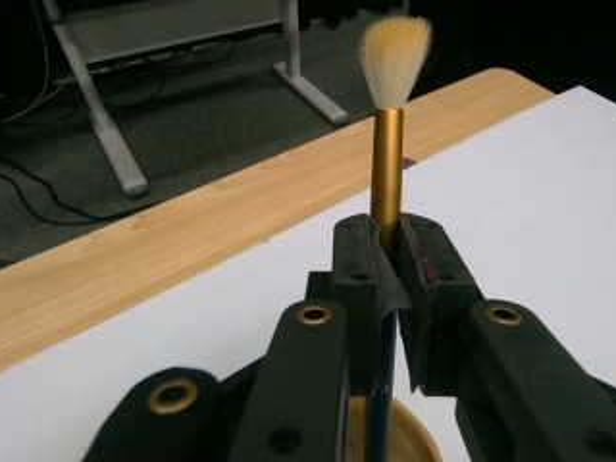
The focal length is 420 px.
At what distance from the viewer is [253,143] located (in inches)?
58.67

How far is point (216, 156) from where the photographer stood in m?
1.45

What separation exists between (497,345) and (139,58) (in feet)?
6.75

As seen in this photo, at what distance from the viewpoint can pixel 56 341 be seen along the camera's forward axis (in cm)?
28.1

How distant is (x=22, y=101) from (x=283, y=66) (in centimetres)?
98.3

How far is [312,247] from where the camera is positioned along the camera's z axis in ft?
0.98

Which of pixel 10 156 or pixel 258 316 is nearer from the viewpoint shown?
pixel 258 316

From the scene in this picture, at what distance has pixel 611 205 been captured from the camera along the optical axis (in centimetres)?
31.6

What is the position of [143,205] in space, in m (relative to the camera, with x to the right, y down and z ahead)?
(-0.495, -0.079, 1.313)

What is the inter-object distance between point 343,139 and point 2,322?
0.30 m

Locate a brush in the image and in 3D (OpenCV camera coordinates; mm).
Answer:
[387, 145], at (21, -23, 109)

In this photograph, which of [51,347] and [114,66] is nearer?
[51,347]

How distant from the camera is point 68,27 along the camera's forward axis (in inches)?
49.50

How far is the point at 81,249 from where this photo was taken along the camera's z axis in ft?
1.08

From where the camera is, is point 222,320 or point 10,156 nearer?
point 222,320

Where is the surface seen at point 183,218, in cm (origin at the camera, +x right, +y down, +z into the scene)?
(-9.9, -1.0, 34.7)

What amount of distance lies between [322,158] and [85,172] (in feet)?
4.18

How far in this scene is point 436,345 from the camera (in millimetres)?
79
